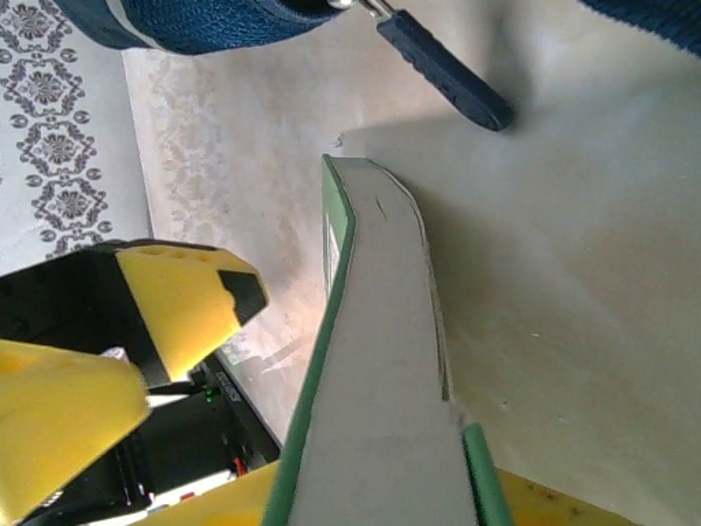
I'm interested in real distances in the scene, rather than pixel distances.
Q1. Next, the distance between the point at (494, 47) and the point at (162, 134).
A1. About 36.7 centimeters

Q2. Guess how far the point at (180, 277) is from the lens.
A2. About 21.2 centimeters

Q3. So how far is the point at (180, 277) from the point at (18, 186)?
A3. About 45.1 centimeters

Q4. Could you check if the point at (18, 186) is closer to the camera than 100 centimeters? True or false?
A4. True

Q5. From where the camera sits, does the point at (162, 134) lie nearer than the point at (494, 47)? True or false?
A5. False

